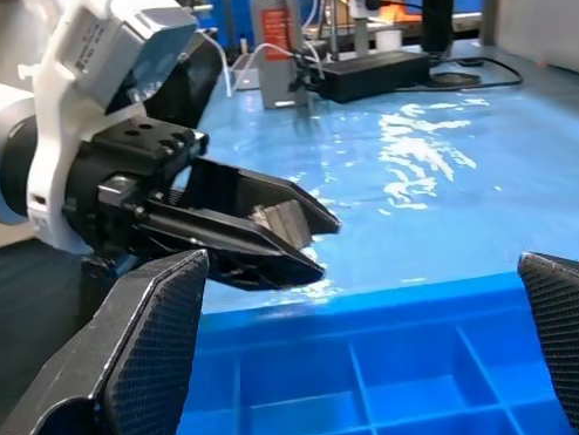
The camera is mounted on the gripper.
> From this vantage point, how far off is the spot at column 113, row 116, in cm?
18.8
> ok so the spot at column 164, row 69 and the spot at column 148, row 26, which one is further away from the camera in this shot
spot at column 164, row 69
> camera to the spot at column 128, row 257 distance pls
Measure in cm.
19.4
> Please tell me the depth of the spot at column 447, row 63 as seen from the camera. Measure in cm.
97.1
